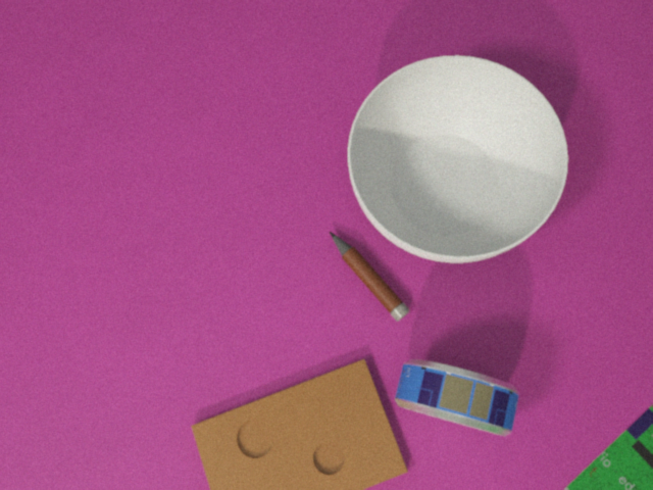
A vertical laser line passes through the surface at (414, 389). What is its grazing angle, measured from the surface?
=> 40 deg
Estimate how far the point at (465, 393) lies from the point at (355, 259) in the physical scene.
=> 14.8 centimeters
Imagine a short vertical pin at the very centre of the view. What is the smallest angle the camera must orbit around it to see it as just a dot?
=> 15 deg
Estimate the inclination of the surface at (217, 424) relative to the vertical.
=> 90 deg
